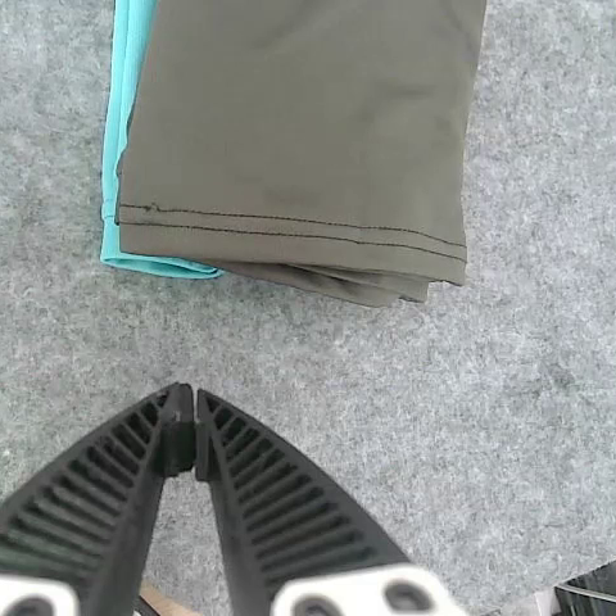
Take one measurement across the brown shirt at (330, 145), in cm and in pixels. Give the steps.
Actual size: about 16.0 cm
Opposite edges: (105, 128), (462, 156)
Size in the image = sqrt((462 - 105)^2 + (156 - 128)^2) = 358 px
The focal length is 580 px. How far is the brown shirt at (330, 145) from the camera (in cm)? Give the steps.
Depth = focal length * actual size / size in the image = 580 * 16.0 / 358 = 25.9 cm
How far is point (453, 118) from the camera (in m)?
0.260
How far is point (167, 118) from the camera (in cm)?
22.5
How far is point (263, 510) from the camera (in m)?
0.094
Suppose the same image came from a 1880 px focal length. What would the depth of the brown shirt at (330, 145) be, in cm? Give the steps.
Depth = focal length * actual size / size in the image = 1880 * 16.0 / 358 = 84.0 cm
